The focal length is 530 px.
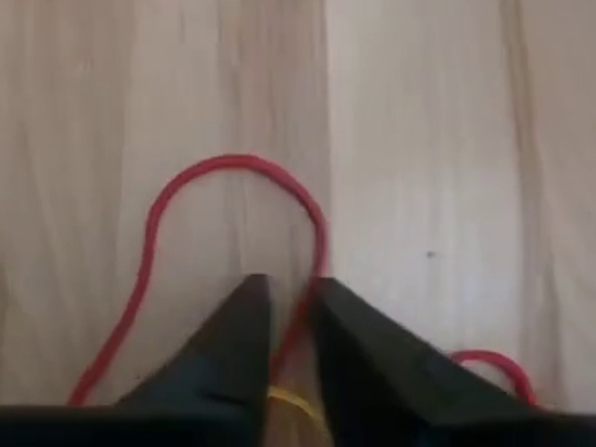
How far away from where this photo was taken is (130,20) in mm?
105

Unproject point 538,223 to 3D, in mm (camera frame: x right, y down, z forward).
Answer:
(47, 0, 107)

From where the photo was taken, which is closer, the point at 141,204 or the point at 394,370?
the point at 394,370

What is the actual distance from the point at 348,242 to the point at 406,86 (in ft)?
0.11

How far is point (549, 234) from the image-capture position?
10.7cm

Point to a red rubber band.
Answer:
[214, 179]

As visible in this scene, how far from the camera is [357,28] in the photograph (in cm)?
10.9

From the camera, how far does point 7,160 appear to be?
9.8 centimetres

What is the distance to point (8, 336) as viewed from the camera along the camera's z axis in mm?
96

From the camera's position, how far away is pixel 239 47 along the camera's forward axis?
106 millimetres

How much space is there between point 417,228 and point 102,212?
61 mm

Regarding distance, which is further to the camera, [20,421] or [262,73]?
[262,73]

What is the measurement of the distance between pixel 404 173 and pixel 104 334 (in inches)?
2.60

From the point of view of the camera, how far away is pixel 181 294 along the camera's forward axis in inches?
3.85

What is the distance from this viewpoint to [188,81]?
0.10 metres

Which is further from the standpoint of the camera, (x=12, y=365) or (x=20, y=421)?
(x=12, y=365)

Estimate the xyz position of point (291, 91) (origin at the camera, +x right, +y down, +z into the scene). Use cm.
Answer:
(-0.2, -2.7, 10.6)

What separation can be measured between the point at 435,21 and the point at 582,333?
68mm
